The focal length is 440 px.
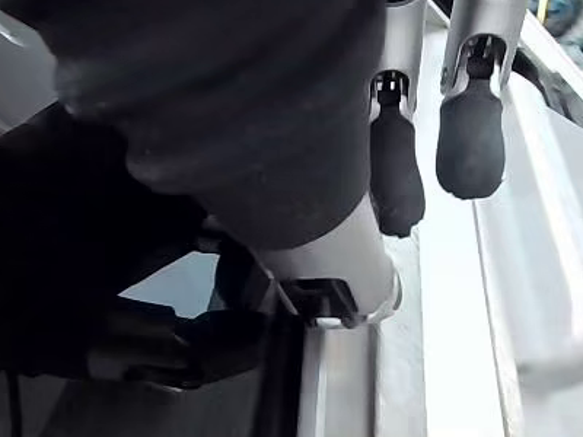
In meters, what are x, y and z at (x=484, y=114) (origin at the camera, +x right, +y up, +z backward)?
(0.053, 0.029, -0.132)

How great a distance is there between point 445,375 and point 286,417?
59mm

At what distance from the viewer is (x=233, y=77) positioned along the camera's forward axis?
0.067m

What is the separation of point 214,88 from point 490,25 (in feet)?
0.313

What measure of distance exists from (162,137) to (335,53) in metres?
0.031

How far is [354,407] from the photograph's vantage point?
0.121 metres

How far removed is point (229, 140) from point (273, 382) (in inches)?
3.21

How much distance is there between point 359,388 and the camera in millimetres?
129

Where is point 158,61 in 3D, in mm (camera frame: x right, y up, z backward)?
(-19, 23, -63)

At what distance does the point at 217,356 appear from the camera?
13.7cm

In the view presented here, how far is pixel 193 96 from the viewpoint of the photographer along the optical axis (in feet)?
0.224

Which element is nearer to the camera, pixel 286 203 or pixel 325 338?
pixel 286 203

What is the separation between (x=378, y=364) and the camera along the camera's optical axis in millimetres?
140

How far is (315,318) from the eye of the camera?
11.7cm

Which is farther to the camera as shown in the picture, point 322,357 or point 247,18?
point 322,357

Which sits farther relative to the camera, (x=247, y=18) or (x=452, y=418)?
(x=452, y=418)

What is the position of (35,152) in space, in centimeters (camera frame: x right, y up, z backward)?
(-6.5, 1.7, -10.6)

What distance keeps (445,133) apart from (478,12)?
1.30 inches

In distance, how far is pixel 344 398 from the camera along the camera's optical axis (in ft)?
0.405

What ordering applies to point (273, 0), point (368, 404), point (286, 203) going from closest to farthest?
1. point (273, 0)
2. point (286, 203)
3. point (368, 404)

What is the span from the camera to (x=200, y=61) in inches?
2.52

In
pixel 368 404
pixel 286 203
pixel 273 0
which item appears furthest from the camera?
pixel 368 404
